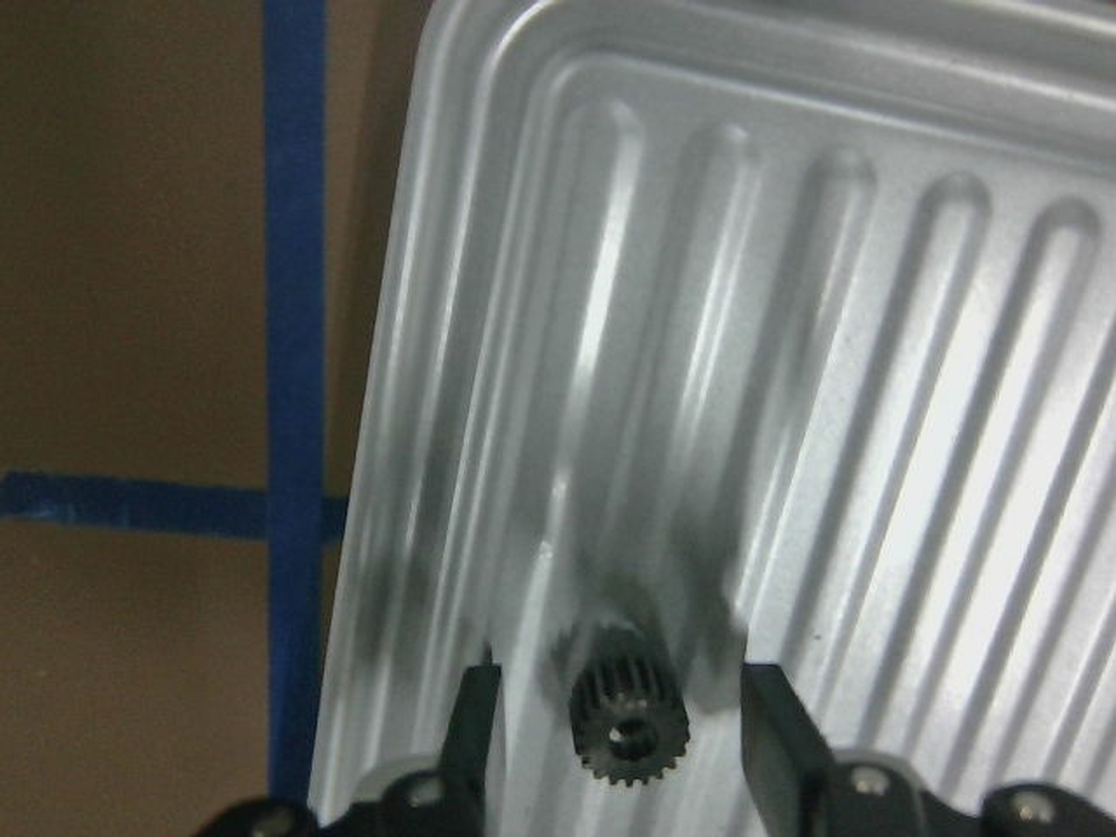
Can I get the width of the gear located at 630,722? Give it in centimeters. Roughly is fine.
About 2 centimeters.
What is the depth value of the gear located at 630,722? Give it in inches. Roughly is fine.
6 inches or so.
